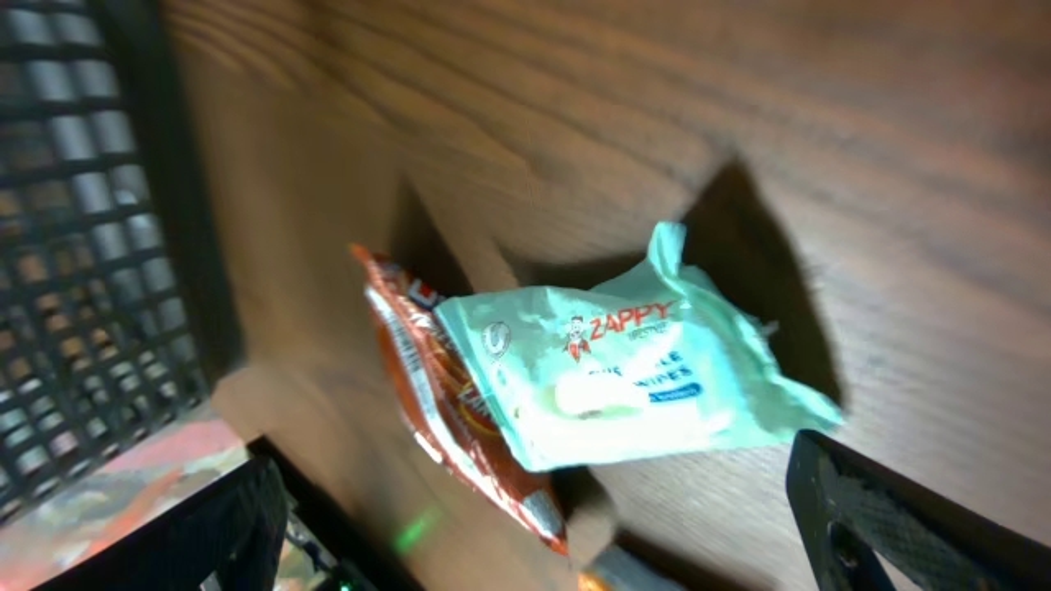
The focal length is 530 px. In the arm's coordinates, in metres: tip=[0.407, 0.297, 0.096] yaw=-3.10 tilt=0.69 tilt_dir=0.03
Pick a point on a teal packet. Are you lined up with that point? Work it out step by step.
Teal packet: pixel (626, 371)
Spot straight below the gripper: (696, 332)
Error right in the image: about -0.019 m
Error up in the image: about -0.018 m
Image right, in the arm's axes = (cos(yaw), sin(yaw)) = (cos(-3.10), sin(-3.10)) = (-0.999, -0.042)
Image up, in the arm's axes = (-sin(yaw), cos(yaw)) = (0.042, -0.999)
Move = error right * image right + error up * image up = -0.019 * (-0.999, -0.042) + (-0.018) * (0.042, -0.999) = (0.018, 0.019) m
Goal = tip + move = (0.407, 0.297) + (0.018, 0.019) = (0.425, 0.316) m
Length of the move = sqrt(0.018^2 + 0.019^2) = 0.026 m
Lined up (within 0.02 m)? 0.026 >= 0.02, so no
